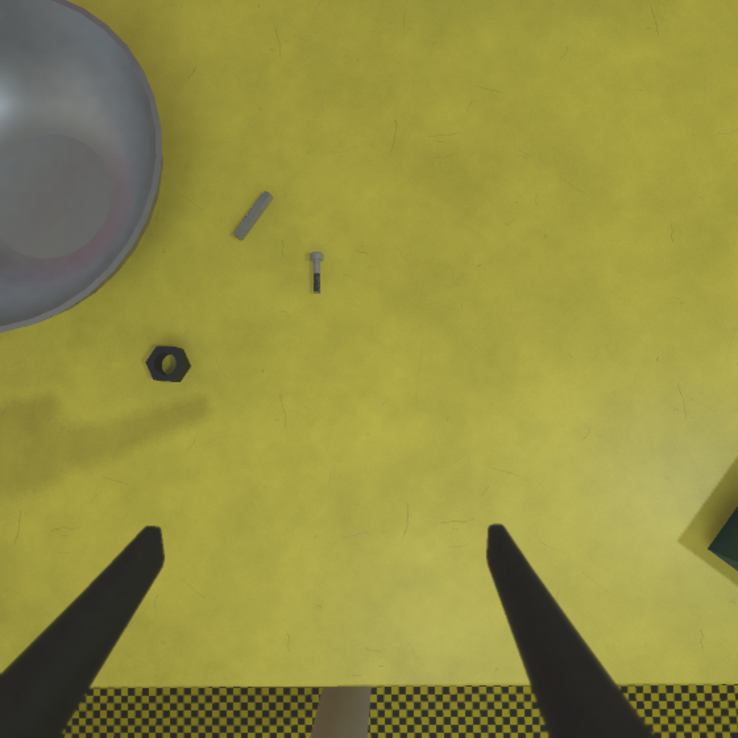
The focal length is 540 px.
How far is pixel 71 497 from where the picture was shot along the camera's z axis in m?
0.30

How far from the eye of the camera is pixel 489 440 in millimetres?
296

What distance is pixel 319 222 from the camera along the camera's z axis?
310mm

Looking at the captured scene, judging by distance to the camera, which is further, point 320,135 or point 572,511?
point 320,135

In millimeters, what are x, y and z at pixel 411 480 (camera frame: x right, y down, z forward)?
(24, 61, 297)

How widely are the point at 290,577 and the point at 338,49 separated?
0.30 metres

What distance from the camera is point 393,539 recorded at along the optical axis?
0.967ft

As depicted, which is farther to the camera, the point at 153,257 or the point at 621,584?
the point at 153,257

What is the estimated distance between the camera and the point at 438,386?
30.0 cm

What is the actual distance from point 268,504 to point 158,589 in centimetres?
7.7

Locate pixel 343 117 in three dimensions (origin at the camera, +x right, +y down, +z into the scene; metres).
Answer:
(-0.015, -0.146, 0.315)

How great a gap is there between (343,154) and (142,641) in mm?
295

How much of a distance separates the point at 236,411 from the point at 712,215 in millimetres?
288

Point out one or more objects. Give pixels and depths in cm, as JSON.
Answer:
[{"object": "bolt", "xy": [316, 261], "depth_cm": 30.3}, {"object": "nut", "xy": [158, 359], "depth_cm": 30.2}, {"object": "bowl", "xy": [69, 157], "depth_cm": 31.6}]

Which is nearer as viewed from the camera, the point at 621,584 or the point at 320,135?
the point at 621,584

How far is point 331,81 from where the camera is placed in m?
0.32

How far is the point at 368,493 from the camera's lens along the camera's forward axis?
29.7cm

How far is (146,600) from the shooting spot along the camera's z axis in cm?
29.8
